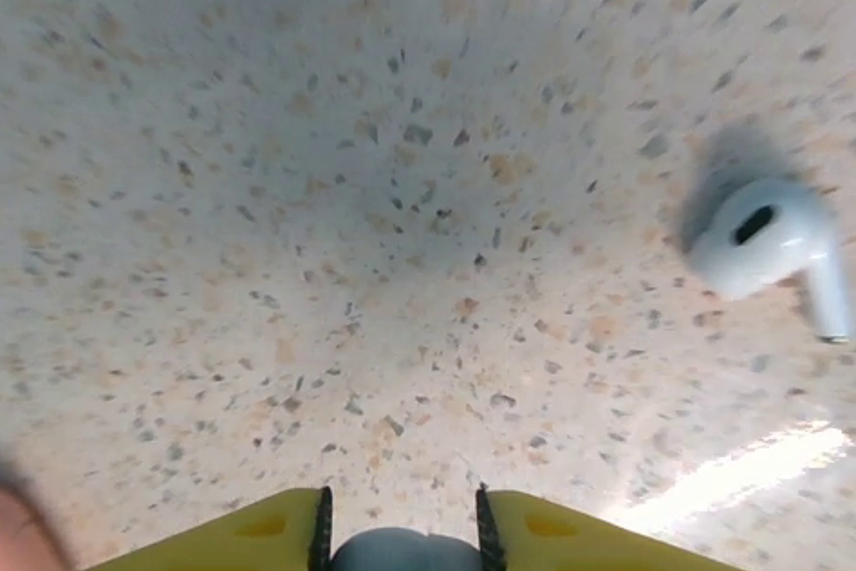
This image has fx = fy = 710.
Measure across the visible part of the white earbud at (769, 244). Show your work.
Actual size ≈ 2.4 cm
Edge pixels: (712, 220), (843, 275)
Apparent size = √((843 − 712)² + (275 − 220)²) = 142 px
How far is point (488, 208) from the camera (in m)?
0.126
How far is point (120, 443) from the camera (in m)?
0.150
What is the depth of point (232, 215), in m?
0.134
